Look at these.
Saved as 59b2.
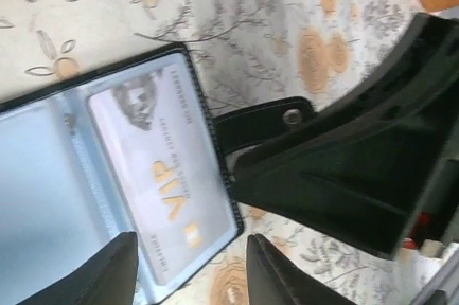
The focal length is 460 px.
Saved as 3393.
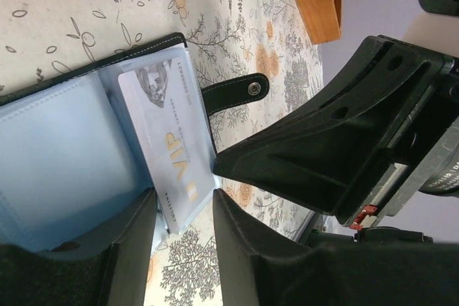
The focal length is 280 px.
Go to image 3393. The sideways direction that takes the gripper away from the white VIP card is right.
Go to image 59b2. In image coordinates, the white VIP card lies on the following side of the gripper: left.
